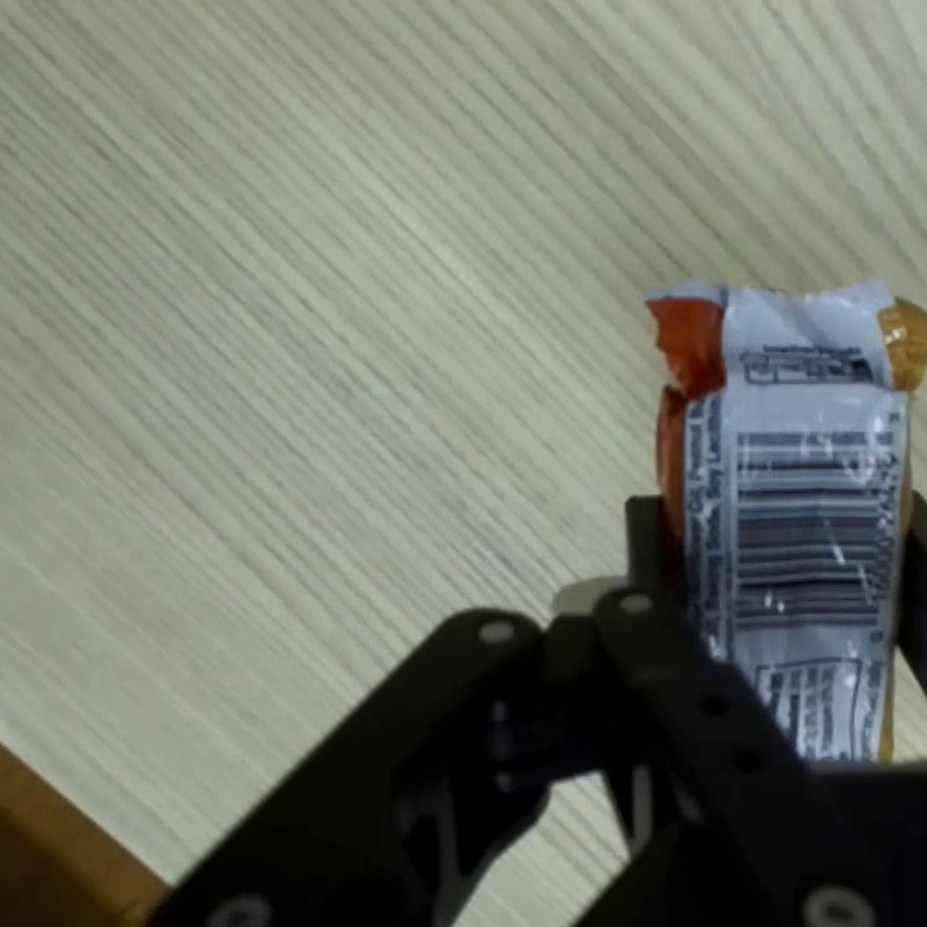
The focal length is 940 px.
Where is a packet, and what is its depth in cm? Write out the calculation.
Position in the image: (782, 446)
Edge pixels: (669, 522), (908, 520)
Span in pixels = √((908 - 669)² + (522 - 520)²) = 239 px
Actual span ≈ 3.7 cm
Depth = focal length · actual span / span in pixels = 940 · 3.7 / 239 = 14.6 cm
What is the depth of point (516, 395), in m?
0.221
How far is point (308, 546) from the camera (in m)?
0.238
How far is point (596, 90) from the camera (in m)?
0.199
